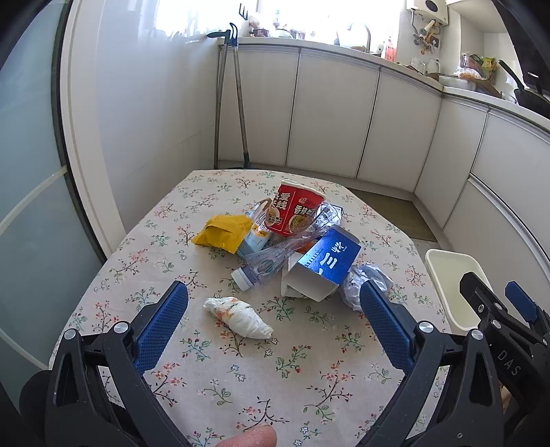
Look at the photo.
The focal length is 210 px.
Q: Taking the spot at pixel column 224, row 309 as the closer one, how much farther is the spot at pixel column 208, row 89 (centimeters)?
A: 57.0 centimeters.
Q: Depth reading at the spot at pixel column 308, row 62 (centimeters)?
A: 77.9 centimeters.
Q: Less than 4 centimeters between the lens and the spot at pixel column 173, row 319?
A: No.
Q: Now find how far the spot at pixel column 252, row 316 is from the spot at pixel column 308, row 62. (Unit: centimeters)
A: 104.4 centimeters.
